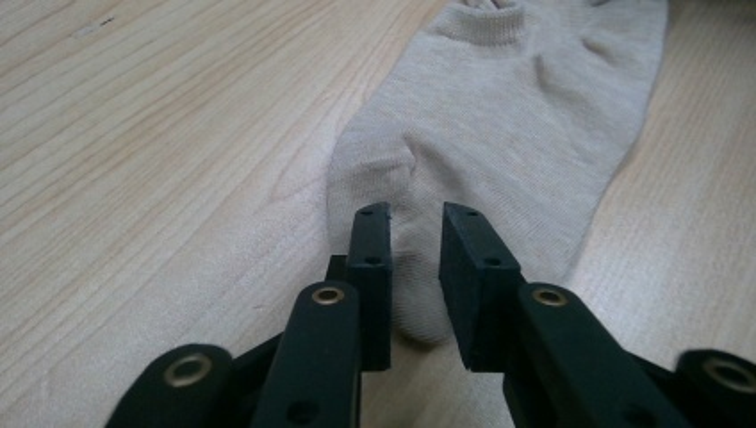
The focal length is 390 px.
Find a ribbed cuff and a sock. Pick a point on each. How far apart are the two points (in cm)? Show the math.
Ribbed cuff: at (468, 24), depth ≈ 14.6 cm
Sock: at (494, 129), depth ≈ 13.2 cm
Gap in the image plane ≈ 4.3 cm
Depth gap = 14.6 - 13.2 = 1.4 cm
Straight-line distance = sqrt(gap in the image plane^2 + depth gap^2) = sqrt(4.3^2 + 1.4^2) = 4.5 cm
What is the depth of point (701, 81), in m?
0.150
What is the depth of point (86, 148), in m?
0.131
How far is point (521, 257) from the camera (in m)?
0.111
